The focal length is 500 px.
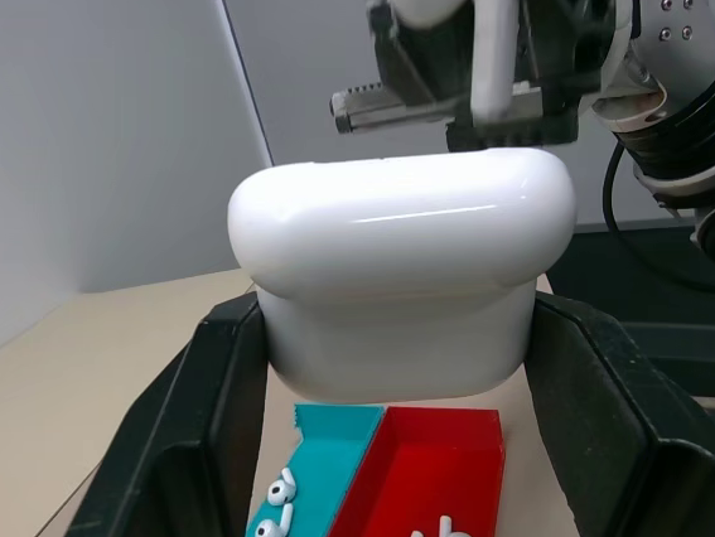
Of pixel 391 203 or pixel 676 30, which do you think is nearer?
pixel 391 203

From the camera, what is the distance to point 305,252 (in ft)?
0.230

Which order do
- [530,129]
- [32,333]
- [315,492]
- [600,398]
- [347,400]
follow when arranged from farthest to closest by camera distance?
[32,333] > [315,492] > [530,129] > [347,400] > [600,398]

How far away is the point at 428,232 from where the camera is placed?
0.230 ft

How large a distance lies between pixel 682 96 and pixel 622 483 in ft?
0.755

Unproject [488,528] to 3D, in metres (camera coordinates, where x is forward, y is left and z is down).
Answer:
(0.252, -0.067, 0.134)

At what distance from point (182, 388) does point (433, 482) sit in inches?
10.16

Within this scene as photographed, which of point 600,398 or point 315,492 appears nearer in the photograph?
point 600,398

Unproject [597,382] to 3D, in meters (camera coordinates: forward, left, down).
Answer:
(0.070, -0.034, 0.016)

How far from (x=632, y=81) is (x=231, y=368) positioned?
235 millimetres

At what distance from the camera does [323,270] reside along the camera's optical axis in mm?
71

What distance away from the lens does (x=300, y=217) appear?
0.069 metres

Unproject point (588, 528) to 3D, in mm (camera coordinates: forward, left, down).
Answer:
(71, -34, 38)

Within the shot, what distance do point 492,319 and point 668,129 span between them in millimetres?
216

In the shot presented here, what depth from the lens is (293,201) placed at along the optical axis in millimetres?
70

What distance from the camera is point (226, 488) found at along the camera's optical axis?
0.065 meters

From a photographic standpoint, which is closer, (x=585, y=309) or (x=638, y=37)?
(x=585, y=309)

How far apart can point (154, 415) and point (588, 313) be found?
68 millimetres

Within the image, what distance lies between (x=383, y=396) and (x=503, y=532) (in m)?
0.203

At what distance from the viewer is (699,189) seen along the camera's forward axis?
0.261 metres

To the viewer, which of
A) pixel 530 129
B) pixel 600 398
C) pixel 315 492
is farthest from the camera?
pixel 315 492

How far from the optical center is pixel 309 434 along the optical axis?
0.348 meters

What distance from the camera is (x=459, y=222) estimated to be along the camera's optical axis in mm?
70
